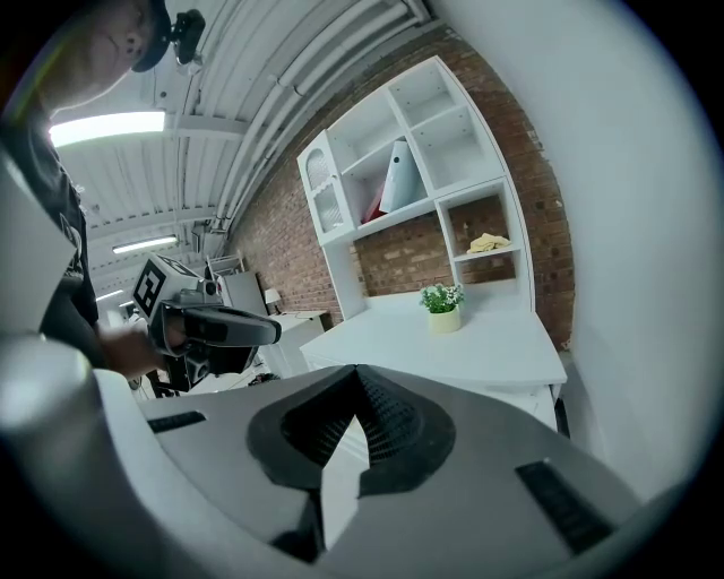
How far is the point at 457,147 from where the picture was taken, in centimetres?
66.3cm.

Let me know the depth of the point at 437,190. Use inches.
23.6in.

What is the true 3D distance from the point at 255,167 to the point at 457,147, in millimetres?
2099mm.

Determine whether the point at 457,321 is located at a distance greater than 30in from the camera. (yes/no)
No.

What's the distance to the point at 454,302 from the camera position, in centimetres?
60.0cm.

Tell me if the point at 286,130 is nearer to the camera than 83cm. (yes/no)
No.

